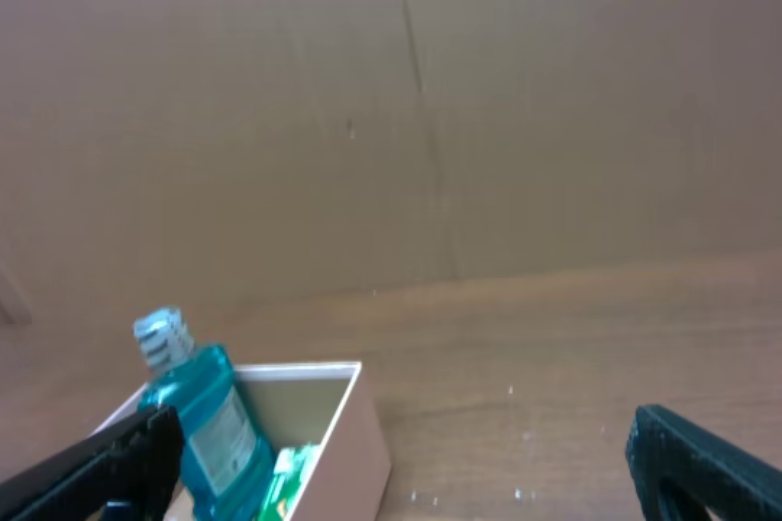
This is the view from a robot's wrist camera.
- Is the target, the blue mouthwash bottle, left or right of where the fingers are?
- left
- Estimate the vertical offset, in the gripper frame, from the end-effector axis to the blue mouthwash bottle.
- down: 20.5 cm
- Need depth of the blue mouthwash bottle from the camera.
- roughly 34.0 cm
